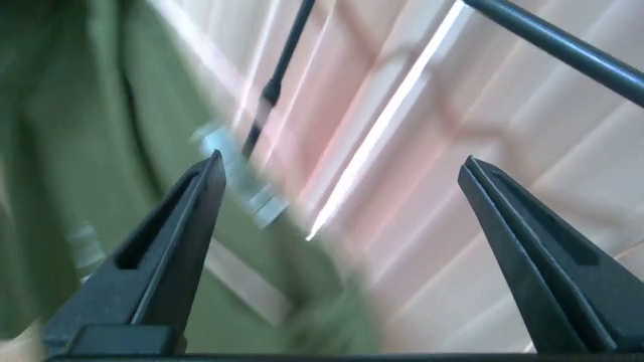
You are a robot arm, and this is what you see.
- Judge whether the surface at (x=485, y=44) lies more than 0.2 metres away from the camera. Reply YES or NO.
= YES.
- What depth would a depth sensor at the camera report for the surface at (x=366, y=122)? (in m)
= 0.644
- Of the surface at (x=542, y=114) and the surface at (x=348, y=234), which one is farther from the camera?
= surface at (x=348, y=234)
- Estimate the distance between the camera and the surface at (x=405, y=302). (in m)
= 0.755
